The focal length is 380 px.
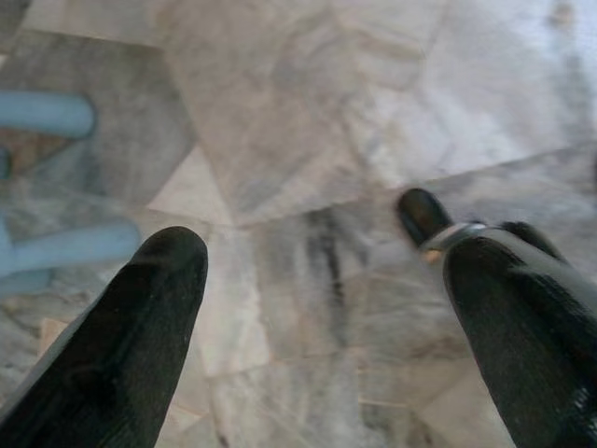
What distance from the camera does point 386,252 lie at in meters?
0.670

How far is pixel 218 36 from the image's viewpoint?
27.95 inches

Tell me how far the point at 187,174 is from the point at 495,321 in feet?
2.474

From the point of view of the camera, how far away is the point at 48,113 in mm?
747

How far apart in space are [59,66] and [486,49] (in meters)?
0.859

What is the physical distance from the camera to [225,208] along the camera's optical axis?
744 mm

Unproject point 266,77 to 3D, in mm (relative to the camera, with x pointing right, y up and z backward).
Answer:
(-64, 266, -684)

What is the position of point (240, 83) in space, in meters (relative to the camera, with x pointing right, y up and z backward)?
(-0.114, 0.263, -0.702)

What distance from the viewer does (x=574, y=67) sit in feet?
1.874

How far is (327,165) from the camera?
674mm

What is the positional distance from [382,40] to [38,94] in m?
0.661

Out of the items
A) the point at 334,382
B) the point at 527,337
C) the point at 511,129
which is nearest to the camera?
the point at 527,337

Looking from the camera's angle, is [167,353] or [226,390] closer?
[167,353]

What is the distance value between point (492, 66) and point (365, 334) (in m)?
0.501

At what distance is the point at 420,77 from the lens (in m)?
0.619

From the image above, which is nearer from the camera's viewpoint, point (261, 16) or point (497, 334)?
point (497, 334)

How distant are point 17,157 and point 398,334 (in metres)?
0.922

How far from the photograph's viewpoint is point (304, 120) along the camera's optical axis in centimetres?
67.4

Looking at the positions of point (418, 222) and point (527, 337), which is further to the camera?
point (418, 222)

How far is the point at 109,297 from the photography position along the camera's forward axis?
6.7cm

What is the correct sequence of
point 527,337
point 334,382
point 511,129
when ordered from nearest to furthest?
point 527,337, point 511,129, point 334,382

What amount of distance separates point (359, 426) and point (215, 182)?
556mm

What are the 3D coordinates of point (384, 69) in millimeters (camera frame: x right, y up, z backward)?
(138, 260, -631)
